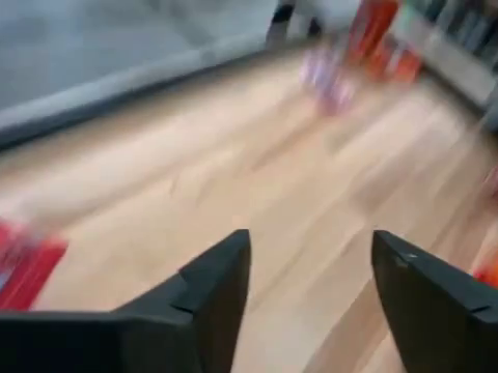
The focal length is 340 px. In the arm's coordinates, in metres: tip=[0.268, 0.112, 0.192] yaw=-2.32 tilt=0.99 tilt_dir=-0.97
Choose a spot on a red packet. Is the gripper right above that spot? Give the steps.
Red packet: at (7, 263)
Where the gripper would land: (217, 351)
Offset right in the picture ≈ -0.168 m
Offset up in the picture ≈ 0.053 m
Picture right, in the arm's axes = (cos(yaw), sin(yaw)) = (cos(-2.32), sin(-2.32)) = (-0.681, -0.732)
Picture up, in the arm's axes = (-sin(yaw), cos(yaw)) = (0.732, -0.681)
Move = offset right × picture right + offset up × picture up = -0.168 × (-0.681, -0.732) + 0.053 × (0.732, -0.681) = (0.153, 0.087) m
Goal = tip + move = (0.268, 0.112) + (0.153, 0.087) = (0.421, 0.199) m
Length of the move = √(0.153² + 0.087²) = 0.176 m
Lined up (within 0.02 m)? 0.176 ≥ 0.02, so no
